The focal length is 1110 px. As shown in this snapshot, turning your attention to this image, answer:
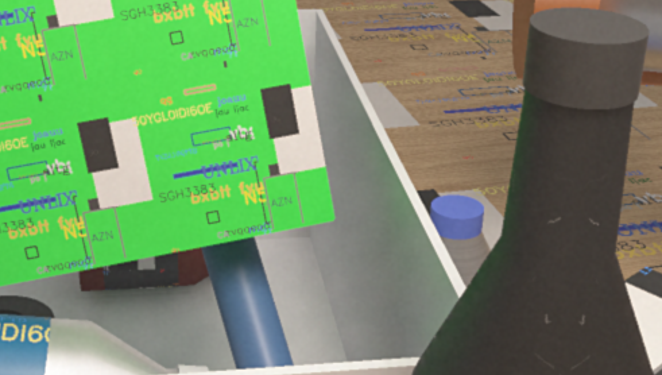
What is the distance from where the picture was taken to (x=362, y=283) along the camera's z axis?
0.604m

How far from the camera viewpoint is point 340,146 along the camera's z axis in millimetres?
655

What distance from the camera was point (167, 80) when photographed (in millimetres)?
445

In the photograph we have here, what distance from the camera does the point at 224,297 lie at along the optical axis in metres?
0.492

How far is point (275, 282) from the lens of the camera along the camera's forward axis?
0.740 m

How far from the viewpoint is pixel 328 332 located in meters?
0.688

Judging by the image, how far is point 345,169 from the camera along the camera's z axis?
2.099ft

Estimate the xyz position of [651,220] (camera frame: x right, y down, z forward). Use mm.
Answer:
(246, 25, 847)

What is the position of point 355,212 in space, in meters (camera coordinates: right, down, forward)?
(0.013, 0.014, 0.615)

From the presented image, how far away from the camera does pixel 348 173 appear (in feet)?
2.072

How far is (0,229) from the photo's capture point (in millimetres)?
447

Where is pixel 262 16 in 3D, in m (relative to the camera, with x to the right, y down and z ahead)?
(-0.027, -0.068, 0.444)
